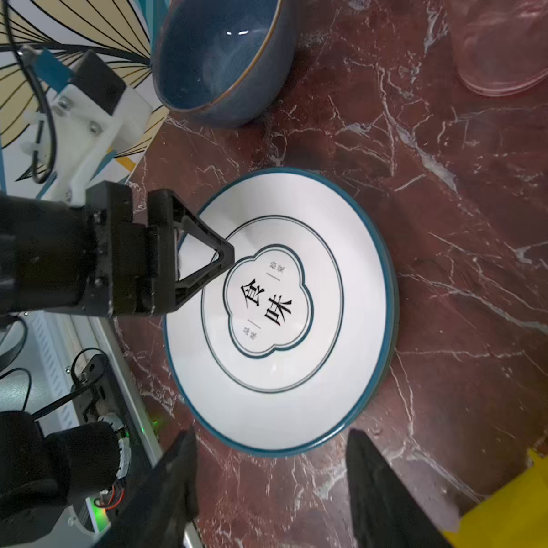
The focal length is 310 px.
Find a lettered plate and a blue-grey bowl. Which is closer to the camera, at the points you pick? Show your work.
Lettered plate: at (281, 341), depth: about 24.0 cm
Blue-grey bowl: at (223, 55), depth: about 31.2 cm
Depths: 24.0 < 31.2
Answer: lettered plate
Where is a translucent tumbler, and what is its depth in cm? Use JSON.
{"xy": [512, 39], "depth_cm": 15.8}
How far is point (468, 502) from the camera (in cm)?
18.2
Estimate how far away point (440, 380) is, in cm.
19.8
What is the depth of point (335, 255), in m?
0.224
